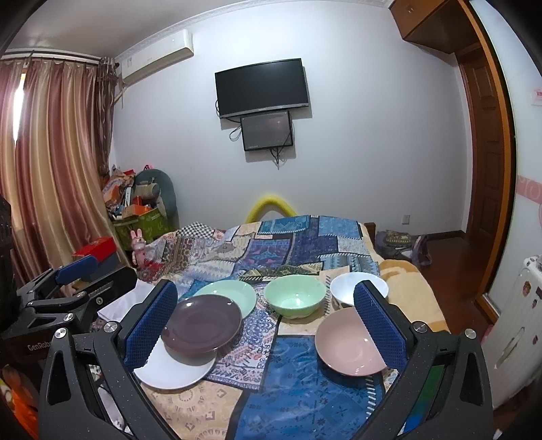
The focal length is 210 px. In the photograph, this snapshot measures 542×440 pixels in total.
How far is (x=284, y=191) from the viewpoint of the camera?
1705 mm

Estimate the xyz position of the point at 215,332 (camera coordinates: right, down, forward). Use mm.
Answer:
(-107, 232, 401)

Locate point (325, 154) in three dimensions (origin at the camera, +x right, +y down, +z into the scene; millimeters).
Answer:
(481, -558, 1551)

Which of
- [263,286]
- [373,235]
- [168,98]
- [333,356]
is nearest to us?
[333,356]

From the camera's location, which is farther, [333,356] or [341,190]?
[341,190]

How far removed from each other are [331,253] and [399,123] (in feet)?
4.74

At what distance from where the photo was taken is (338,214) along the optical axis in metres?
1.70

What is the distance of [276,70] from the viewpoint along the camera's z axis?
1.30 m

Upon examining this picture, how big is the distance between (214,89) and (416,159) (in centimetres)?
184.5

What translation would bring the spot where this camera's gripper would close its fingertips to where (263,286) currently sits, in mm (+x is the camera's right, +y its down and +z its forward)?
(-5, 128, 414)

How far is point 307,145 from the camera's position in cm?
154.8

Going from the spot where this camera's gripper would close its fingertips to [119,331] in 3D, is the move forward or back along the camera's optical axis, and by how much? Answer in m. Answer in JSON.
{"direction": "back", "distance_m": 0.065}

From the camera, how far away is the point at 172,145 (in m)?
1.70

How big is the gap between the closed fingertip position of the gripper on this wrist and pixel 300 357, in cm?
29.0

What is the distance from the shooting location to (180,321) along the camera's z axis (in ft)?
1.40

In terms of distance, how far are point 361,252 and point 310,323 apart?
1.357ft

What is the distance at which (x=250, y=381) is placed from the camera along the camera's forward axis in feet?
0.94

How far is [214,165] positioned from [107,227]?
1.11 metres

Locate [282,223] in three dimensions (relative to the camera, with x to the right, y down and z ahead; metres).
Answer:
(0.084, -0.006, 1.041)

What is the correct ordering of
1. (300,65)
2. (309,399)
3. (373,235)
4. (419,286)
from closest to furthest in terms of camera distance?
(309,399), (419,286), (373,235), (300,65)

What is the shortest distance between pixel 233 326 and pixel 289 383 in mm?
170

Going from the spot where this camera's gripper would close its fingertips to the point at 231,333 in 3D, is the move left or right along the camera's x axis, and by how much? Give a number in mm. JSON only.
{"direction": "left", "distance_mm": 67}

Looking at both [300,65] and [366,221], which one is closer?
[300,65]

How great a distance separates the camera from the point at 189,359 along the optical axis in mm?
338

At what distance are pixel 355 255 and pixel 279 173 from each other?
3.692 feet

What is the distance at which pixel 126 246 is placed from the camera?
1566 millimetres

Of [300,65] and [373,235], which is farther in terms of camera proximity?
[300,65]
